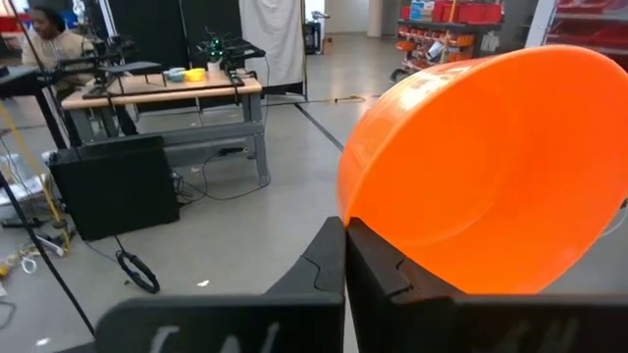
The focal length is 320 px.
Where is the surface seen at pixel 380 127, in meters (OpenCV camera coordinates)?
(0.022, -0.018, 0.109)

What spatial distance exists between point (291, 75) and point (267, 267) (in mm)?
3824

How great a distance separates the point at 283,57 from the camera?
4.88m

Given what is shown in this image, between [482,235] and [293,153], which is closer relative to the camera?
[482,235]

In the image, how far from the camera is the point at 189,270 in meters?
1.90

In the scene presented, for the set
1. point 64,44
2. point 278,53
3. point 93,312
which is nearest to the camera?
point 93,312

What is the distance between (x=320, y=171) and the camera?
305.3cm

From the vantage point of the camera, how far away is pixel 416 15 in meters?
2.88

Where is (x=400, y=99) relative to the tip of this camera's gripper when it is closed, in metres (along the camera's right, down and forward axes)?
(0.019, -0.047, 0.001)

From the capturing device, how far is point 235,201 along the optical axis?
2.56m

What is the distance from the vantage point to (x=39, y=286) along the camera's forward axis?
1764 mm

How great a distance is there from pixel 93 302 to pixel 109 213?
0.64 meters

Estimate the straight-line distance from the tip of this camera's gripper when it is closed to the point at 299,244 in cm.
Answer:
205.3

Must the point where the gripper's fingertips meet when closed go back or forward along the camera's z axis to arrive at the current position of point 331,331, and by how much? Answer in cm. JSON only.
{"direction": "back", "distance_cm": 7.6}

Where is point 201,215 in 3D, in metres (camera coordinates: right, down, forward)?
(-0.865, 0.269, 2.387)

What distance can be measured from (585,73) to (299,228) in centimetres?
219.8

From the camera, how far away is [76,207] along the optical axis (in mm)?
1996

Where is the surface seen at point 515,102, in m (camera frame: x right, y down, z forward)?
(0.088, -0.034, 0.140)

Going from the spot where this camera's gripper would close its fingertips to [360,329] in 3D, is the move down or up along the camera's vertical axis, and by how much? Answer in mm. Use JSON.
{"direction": "down", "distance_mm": 20}

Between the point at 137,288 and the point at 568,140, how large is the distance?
2063 mm

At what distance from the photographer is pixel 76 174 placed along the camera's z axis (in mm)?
1913

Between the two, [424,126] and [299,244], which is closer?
[424,126]

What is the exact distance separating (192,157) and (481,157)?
8.850 feet

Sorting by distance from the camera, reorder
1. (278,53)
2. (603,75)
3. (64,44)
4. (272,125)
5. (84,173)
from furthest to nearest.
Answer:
(278,53), (272,125), (64,44), (84,173), (603,75)

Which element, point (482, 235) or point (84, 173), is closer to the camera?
point (482, 235)

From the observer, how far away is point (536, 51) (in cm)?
10.2

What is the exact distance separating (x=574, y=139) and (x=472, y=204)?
0.05 metres
